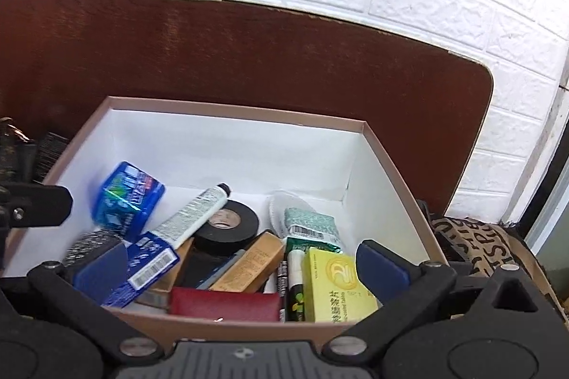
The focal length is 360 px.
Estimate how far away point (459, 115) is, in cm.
41.0
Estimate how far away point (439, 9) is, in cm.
38.9
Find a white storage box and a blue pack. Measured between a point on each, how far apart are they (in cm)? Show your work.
White storage box: pixel (192, 146), depth ≈ 42.2 cm
Blue pack: pixel (129, 195), depth ≈ 34.2 cm
Difference across the image ≈ 7.4 cm
Depth difference = 42.2 − 34.2 = 8.0 cm
Straight-line distance = √(difference across the image² + depth difference²) = √(7.4² + 8.0²) = 10.9 cm
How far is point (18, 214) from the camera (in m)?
0.117
